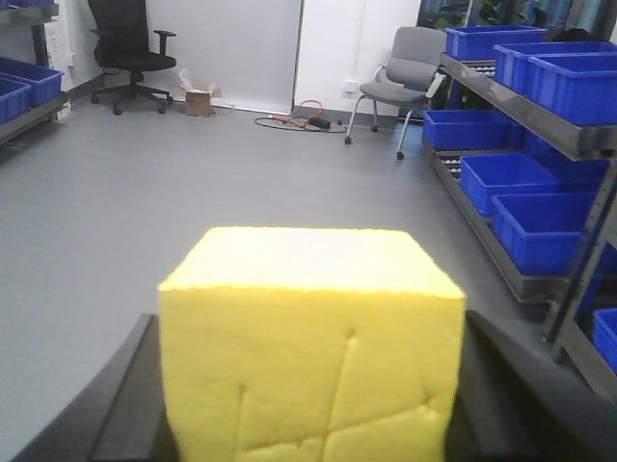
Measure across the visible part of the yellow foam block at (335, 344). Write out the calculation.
Actual span: about 5.0 cm
Endpoints: (160, 344), (461, 344)
Span in pixels = 461 - 160 = 301 px
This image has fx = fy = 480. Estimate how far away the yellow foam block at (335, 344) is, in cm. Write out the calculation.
Depth = focal length * actual span / span in pixels = 480 * 5.0 / 301 = 8.0 cm
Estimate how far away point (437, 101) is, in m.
3.384
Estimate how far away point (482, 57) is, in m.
2.571
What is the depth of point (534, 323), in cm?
176.2
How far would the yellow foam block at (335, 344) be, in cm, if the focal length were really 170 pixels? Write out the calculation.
Depth = focal length * actual span / span in pixels = 170 * 5.0 / 301 = 2.8 cm
